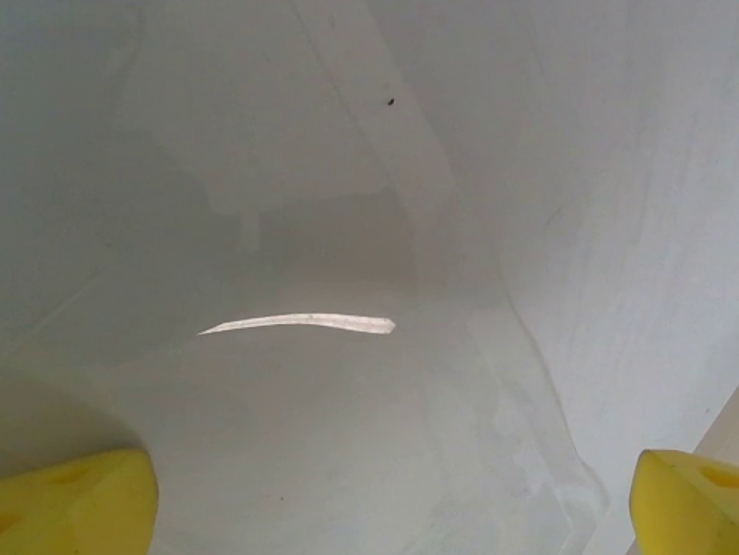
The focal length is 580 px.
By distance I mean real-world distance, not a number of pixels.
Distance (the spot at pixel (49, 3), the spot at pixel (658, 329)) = 141 mm
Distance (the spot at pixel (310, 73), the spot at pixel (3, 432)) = 68 mm
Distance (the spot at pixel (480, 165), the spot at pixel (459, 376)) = 44 mm
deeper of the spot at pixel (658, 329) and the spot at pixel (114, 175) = the spot at pixel (658, 329)
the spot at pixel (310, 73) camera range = 82 mm
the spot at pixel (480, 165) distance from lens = 101 mm
